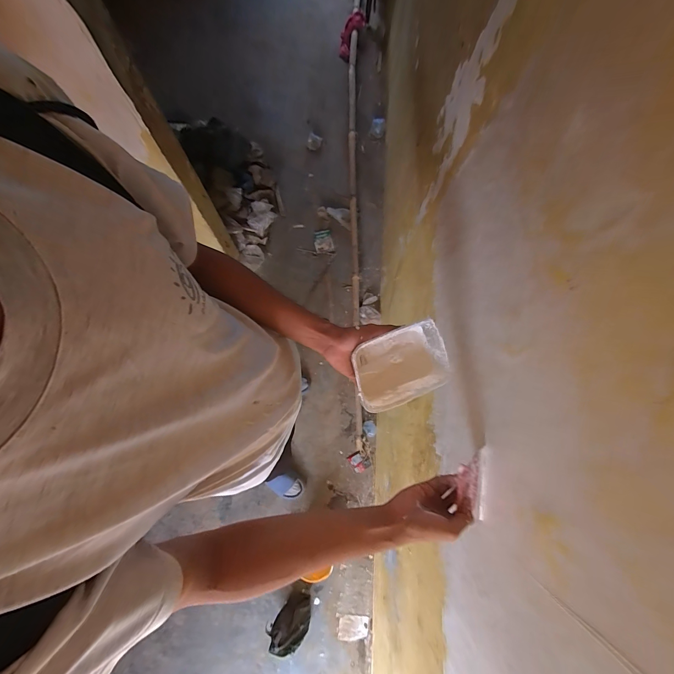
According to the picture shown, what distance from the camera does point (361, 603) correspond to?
131.6 cm

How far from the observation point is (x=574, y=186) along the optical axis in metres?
0.380

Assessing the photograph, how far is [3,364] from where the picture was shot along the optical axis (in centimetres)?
14.6

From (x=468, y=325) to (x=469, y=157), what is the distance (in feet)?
1.104

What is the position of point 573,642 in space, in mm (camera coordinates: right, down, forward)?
(251, 323, 338)

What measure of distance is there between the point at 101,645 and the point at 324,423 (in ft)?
4.160

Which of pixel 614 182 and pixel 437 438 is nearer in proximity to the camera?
pixel 614 182

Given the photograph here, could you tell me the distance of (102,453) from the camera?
201mm

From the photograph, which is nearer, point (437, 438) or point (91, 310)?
point (91, 310)

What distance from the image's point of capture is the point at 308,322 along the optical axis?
20.63 inches

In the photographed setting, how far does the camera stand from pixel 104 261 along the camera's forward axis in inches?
8.08

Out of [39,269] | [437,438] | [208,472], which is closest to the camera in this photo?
[39,269]

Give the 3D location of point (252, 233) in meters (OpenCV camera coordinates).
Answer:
(-0.417, -0.506, 1.566)

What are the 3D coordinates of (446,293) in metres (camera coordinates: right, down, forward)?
(0.251, -0.099, 0.731)

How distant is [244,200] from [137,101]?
34.79 inches

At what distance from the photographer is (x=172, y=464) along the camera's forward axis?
0.260 m

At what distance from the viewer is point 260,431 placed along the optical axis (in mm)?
414

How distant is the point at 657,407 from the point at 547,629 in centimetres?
30.9

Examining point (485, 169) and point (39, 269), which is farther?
point (485, 169)

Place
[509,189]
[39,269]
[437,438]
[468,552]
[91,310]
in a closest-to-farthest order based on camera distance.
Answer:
[39,269]
[91,310]
[509,189]
[468,552]
[437,438]

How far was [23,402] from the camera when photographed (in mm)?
157

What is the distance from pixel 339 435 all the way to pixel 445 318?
91.1cm

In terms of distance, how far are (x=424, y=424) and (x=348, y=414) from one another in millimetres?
676
